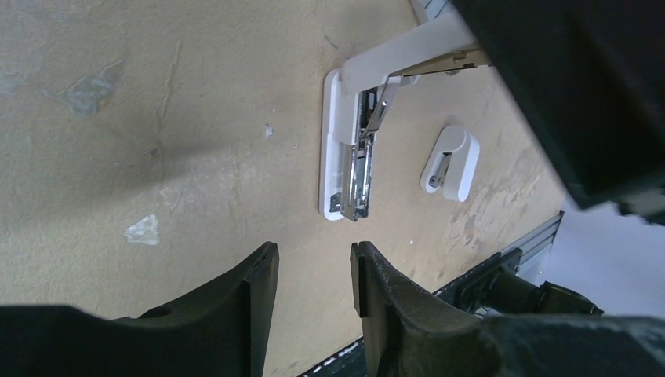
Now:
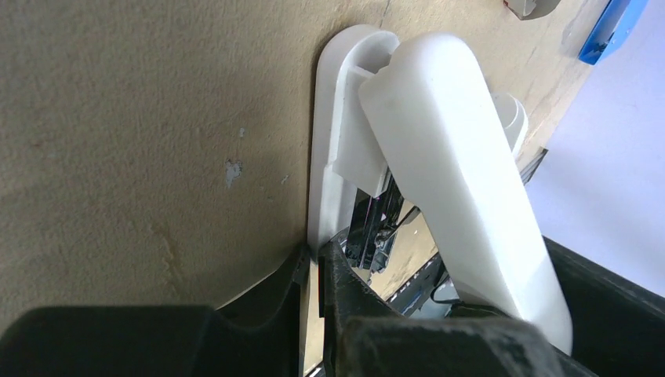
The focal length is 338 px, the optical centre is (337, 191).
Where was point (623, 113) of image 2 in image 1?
hidden
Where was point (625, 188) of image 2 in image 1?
[648, 243]
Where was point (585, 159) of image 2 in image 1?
[601, 216]
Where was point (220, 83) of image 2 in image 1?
[265, 85]
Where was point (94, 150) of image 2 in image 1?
[216, 102]
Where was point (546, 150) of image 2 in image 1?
[562, 212]
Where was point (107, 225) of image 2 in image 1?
[214, 139]
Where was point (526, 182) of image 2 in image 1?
[550, 244]
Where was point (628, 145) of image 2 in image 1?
hidden
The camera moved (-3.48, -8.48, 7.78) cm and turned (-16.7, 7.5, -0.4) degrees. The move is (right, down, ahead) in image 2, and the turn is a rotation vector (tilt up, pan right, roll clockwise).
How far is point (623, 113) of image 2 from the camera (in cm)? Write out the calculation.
Same point in image 1: hidden, so can't triangulate
Depth by eye: about 56.4 cm
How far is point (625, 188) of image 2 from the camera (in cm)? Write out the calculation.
Same point in image 1: (648, 243)
Lens distortion: small
Corrected for the turn = (648, 243) rotated by (16.7, -7.5, 0.4) degrees = (574, 145)
Parallax in x = 574 - 625 = -51 px
Pixels from centre = 574 - 337 = 237 px
Depth = (focal length * move right - pixels from centre * move ahead) / parallax = (338 * (-3.48) - 237 * 7.78) / (-51) = (-1176.24 - 1843.86) / (-51) = -3020.1 / (-51) = 59.2 cm
